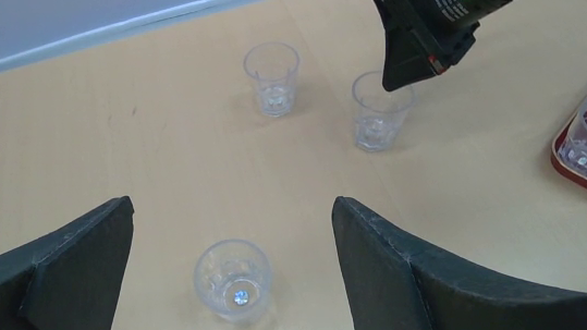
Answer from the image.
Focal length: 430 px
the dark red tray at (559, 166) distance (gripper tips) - 0.434 m
